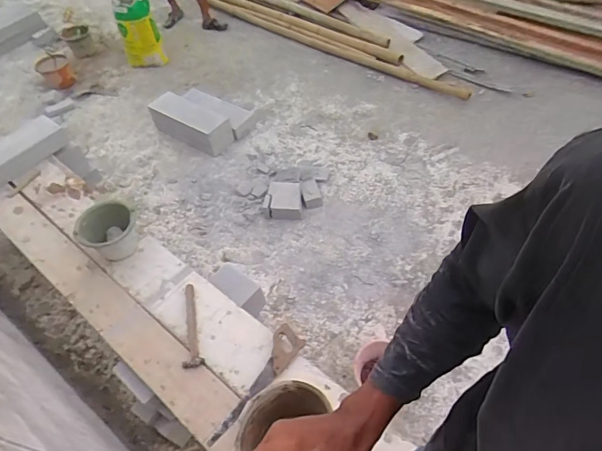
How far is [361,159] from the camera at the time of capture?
2.666m

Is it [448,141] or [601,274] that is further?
[448,141]

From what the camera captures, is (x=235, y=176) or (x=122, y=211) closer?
(x=122, y=211)

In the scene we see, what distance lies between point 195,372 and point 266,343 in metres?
0.255

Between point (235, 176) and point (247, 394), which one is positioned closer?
point (247, 394)

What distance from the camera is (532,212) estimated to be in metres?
0.255

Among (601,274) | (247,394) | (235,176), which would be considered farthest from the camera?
(235,176)

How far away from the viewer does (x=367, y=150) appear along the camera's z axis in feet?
8.907

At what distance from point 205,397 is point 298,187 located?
1.371 metres

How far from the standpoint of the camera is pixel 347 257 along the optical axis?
223.5cm

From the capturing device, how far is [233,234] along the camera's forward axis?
92.47 inches

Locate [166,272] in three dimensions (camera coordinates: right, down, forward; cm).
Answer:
(-54.7, 19.1, 175.2)

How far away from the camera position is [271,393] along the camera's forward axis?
4.100 ft

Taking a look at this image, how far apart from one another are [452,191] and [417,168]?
274 millimetres

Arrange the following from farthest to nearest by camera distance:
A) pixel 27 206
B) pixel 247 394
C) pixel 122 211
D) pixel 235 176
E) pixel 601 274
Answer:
pixel 235 176
pixel 27 206
pixel 122 211
pixel 247 394
pixel 601 274

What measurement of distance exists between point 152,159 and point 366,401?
2513 millimetres

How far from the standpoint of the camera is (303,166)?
2.596 meters

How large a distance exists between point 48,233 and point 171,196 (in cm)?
76.0

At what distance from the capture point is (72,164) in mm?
2249

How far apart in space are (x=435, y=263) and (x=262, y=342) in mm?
1060

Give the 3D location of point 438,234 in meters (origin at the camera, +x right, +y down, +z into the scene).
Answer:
(0.741, 0.048, 2.281)

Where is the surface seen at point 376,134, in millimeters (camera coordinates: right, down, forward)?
(499, -602, 2797)

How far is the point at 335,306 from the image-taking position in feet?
6.783
